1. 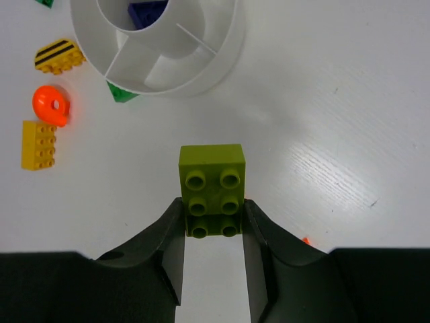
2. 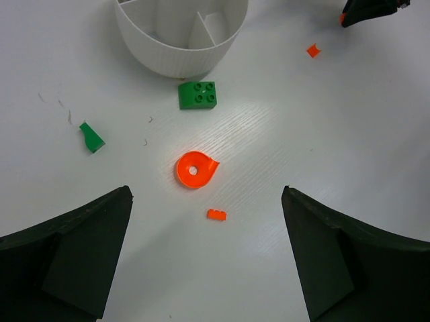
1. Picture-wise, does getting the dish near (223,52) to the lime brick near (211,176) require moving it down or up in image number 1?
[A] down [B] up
A
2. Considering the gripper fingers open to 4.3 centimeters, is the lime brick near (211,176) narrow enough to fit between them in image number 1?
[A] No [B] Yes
B
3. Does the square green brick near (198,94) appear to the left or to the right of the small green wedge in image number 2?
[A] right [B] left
A
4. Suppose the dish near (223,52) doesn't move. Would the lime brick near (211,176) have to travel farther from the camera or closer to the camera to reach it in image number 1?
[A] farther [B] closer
A
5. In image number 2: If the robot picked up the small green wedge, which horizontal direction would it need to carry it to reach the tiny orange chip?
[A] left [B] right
B
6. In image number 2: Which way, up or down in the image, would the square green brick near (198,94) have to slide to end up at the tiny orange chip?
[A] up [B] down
B
